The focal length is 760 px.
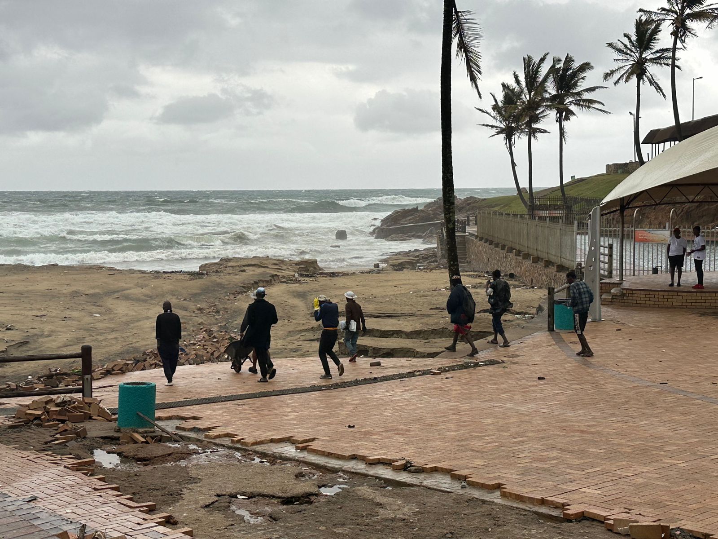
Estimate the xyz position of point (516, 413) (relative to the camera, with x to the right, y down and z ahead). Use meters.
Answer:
(1.95, 1.77, 9.37)

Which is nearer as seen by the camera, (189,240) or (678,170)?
(678,170)

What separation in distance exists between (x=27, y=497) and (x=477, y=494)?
358 centimetres

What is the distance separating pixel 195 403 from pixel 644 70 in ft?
178

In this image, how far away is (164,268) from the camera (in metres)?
43.7

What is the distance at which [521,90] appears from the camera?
185 feet

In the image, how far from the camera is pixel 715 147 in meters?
16.9

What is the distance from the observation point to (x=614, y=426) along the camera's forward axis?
848cm

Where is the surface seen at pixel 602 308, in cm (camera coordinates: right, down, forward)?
(604, 97, 1877)

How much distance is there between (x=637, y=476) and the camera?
6.46 meters

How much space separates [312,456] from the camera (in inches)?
296

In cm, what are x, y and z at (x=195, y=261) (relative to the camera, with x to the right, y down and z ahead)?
(-1034, -53, 4803)

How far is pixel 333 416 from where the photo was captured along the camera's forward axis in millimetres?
9594

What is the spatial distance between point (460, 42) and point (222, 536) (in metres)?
14.9

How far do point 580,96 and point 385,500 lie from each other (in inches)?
2051

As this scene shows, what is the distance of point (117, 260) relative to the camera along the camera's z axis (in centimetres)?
4738

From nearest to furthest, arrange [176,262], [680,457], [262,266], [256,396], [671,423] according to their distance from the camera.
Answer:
1. [680,457]
2. [671,423]
3. [256,396]
4. [262,266]
5. [176,262]

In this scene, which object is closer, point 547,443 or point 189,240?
point 547,443

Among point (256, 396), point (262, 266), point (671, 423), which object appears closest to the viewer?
point (671, 423)

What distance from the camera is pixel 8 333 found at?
19.0 m

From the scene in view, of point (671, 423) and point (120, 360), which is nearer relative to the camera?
point (671, 423)

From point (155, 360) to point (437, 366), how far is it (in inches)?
249

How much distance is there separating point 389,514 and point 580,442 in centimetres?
277
